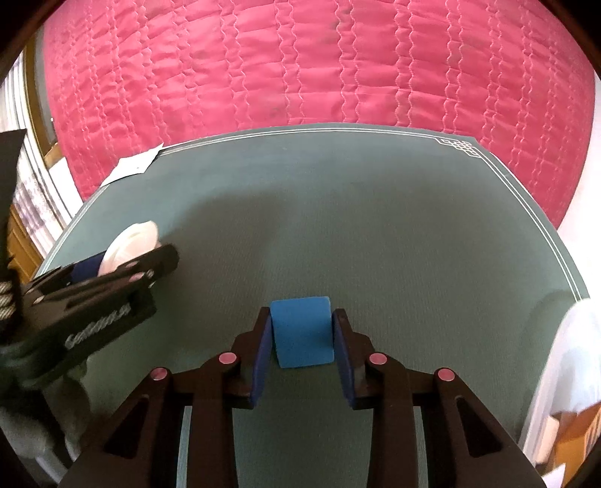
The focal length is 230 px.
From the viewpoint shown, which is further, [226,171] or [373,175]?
[226,171]

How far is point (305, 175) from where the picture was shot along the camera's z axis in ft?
0.792

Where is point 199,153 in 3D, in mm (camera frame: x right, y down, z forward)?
(-169, -169, 333)

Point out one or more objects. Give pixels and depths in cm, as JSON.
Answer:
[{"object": "blue block", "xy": [302, 332], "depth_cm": 11.2}, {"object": "green mat", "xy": [375, 225], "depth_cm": 18.1}]

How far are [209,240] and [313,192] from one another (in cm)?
10.7

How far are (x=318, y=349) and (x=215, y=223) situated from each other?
14.6cm

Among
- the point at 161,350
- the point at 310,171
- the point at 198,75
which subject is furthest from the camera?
the point at 198,75

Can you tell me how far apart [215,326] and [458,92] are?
50.9 cm

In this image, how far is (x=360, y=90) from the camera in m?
0.320

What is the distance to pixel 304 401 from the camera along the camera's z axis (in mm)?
100

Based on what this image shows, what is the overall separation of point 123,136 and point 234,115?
0.318 m

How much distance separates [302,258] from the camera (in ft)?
0.540

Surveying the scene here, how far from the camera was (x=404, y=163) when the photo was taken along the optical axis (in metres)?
0.249

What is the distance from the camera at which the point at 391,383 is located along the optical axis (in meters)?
0.062

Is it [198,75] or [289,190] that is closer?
[289,190]

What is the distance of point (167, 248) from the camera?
139 millimetres

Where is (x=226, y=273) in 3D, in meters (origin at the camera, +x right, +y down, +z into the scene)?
(-0.054, 0.014, 0.161)

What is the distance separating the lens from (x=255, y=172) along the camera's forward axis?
25.8cm
